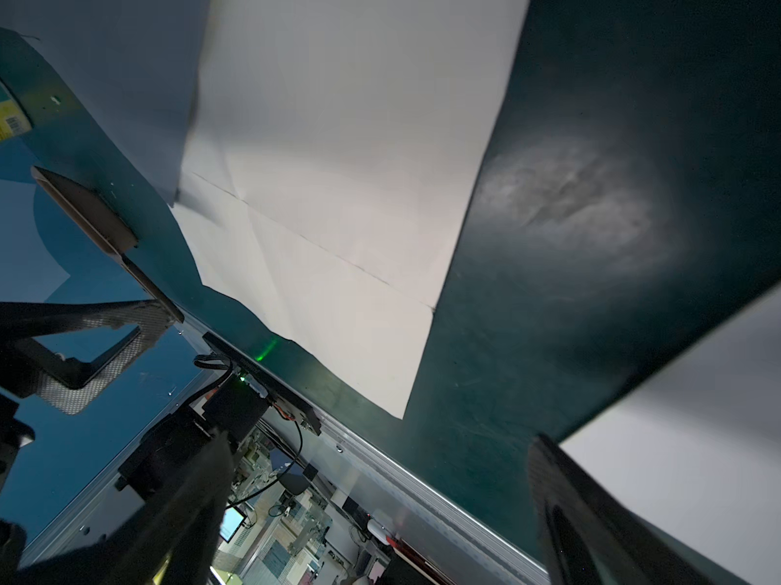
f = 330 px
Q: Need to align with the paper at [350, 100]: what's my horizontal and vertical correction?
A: Move 0.007 m left and 0.087 m up to align with the paper at [350, 100].
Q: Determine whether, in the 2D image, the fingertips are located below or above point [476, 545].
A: In the 2D image, the fingertips are above point [476, 545].
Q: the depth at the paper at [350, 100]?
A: It's roughly 0.085 m from the lens.
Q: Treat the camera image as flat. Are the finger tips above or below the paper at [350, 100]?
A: In the camera image, the finger tips are below the paper at [350, 100].
